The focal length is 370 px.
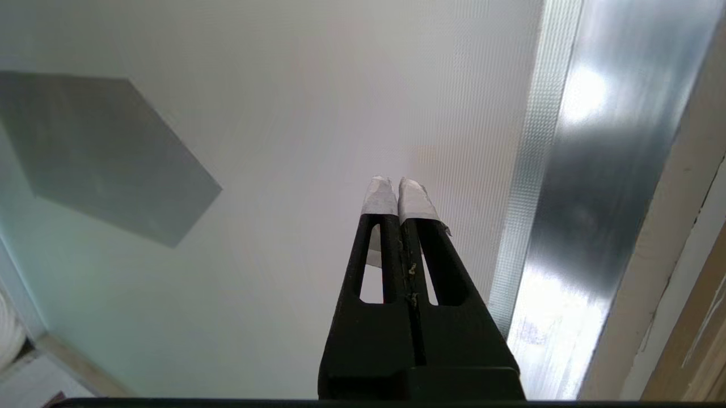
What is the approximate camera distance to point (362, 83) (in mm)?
176

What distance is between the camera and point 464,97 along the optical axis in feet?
0.521

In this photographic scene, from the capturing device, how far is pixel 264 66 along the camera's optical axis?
194mm

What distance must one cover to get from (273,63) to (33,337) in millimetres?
563

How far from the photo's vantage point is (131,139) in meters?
0.258

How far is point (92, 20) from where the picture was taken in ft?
0.786

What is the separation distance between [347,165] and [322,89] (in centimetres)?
4.1

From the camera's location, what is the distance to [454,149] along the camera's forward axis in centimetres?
16.6

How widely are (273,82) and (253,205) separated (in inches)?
3.10

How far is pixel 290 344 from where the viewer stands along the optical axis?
271mm

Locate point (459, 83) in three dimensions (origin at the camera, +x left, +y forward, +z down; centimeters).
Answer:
(-4.1, 15.8, -5.3)

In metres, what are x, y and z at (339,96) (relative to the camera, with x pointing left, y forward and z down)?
(0.013, 0.182, -0.054)

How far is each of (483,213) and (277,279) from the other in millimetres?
146

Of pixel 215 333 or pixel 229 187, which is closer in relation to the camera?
pixel 229 187

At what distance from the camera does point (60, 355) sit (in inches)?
18.68

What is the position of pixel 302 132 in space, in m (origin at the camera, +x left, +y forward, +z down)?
(0.034, 0.198, -0.039)

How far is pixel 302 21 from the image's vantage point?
18.0cm

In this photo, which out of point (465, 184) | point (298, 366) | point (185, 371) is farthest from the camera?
point (185, 371)

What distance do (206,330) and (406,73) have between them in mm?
269

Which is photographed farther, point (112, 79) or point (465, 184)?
point (112, 79)

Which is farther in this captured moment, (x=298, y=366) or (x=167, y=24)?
(x=298, y=366)

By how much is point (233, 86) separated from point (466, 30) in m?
0.129

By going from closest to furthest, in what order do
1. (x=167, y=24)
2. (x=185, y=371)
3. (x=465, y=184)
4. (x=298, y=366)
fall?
(x=465, y=184) < (x=167, y=24) < (x=298, y=366) < (x=185, y=371)
